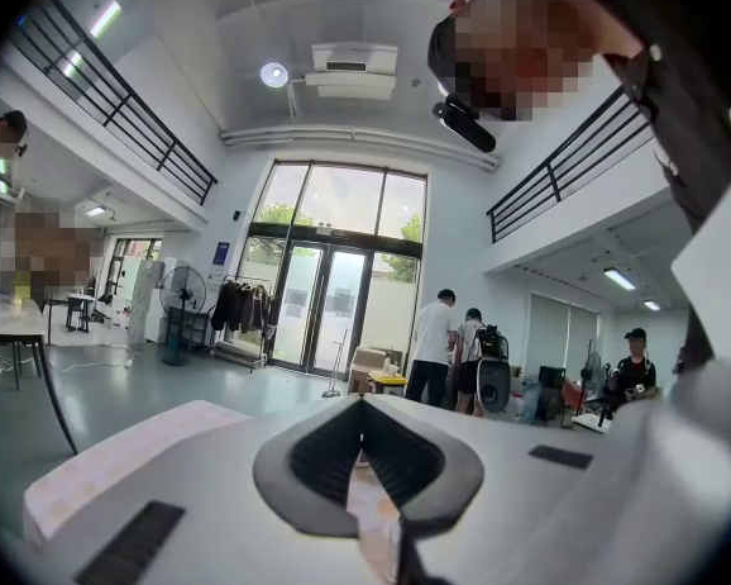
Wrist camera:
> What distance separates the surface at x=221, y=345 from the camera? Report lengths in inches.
Approximately 115 inches
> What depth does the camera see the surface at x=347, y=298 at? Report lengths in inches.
Approximately 134 inches
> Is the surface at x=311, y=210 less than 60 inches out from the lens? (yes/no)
No
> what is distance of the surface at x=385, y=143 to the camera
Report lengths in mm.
Approximately 3349 millimeters
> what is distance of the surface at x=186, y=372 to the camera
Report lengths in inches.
Approximately 74 inches
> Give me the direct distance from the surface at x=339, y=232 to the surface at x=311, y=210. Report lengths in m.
Approximately 0.79 meters
